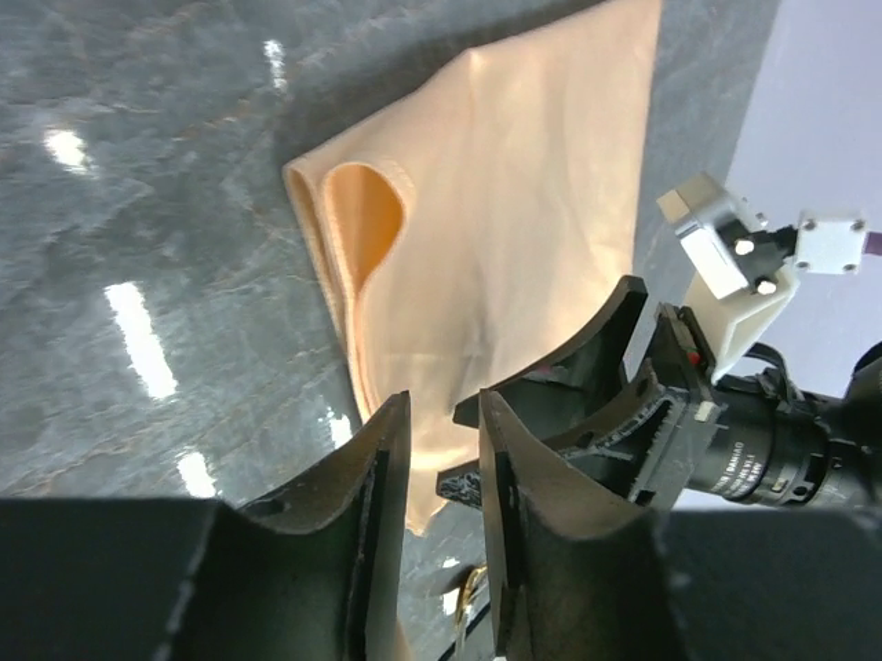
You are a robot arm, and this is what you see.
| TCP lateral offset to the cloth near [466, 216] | 10 mm right |
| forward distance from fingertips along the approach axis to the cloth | 121 mm |
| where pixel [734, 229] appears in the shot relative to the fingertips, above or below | above |
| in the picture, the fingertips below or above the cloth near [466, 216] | below |
